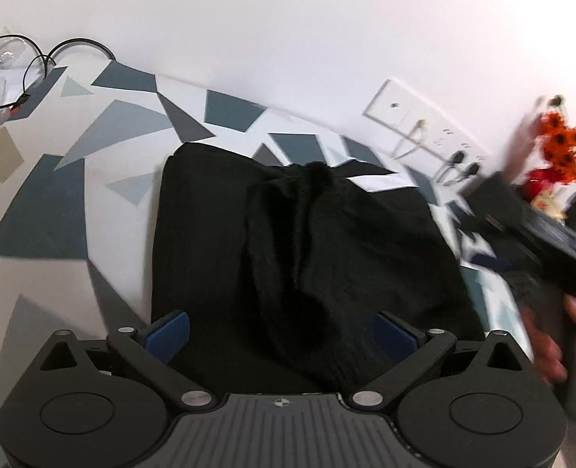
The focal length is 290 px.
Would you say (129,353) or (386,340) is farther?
(386,340)

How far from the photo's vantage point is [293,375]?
0.631 ft

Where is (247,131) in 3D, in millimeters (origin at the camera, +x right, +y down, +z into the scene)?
(-58, -149, 401)

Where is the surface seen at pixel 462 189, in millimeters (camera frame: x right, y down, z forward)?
(513, -133, 742)

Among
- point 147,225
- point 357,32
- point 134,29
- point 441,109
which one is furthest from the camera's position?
point 441,109

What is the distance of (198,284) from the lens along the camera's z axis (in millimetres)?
203

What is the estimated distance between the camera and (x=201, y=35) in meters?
0.367

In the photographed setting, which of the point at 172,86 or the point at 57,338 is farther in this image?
the point at 172,86

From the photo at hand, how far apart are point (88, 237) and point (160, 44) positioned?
346 mm

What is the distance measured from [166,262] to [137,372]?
0.493 ft

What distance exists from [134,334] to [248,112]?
419mm

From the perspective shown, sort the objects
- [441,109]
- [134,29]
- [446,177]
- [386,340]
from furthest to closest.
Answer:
1. [446,177]
2. [441,109]
3. [134,29]
4. [386,340]

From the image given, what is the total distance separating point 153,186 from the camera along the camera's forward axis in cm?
26.6

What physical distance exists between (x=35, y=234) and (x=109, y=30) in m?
0.359

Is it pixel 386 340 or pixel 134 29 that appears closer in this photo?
pixel 386 340

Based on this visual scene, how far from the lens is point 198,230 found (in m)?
0.228

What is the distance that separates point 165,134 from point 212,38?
0.198 meters

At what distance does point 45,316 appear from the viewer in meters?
0.150

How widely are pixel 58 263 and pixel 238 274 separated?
0.151 m

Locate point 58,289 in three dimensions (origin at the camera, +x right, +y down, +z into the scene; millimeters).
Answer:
(-173, 40, 167)

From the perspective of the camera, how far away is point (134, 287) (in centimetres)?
20.1

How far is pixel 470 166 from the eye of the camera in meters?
0.672

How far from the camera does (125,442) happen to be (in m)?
0.039
